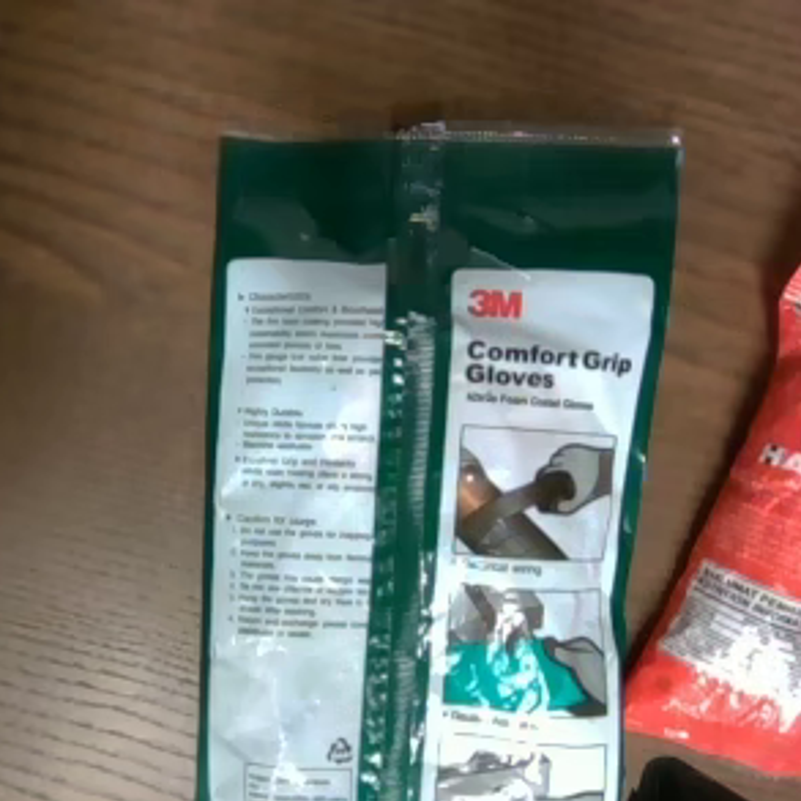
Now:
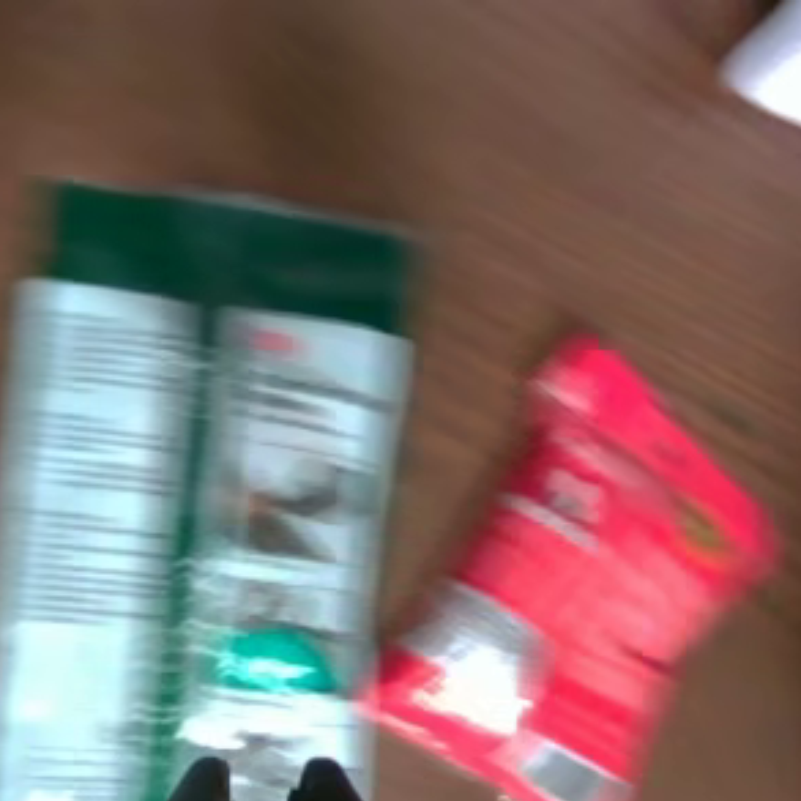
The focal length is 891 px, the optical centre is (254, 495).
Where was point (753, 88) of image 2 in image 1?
out of view
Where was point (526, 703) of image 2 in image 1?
out of view
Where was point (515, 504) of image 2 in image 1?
[779, 445]
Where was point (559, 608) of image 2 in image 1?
out of view
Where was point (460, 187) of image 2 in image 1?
[671, 39]
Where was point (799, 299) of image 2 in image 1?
out of view
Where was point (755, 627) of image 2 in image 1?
out of view
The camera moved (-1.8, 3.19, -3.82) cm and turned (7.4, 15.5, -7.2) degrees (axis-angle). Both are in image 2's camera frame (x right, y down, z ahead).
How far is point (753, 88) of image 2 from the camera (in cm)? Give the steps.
Same point in image 1: out of view, so can't triangulate
Depth by eye ≈ 37.4 cm
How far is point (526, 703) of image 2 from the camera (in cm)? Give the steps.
Same point in image 1: out of view, so can't triangulate
Depth by eye ≈ 31.0 cm
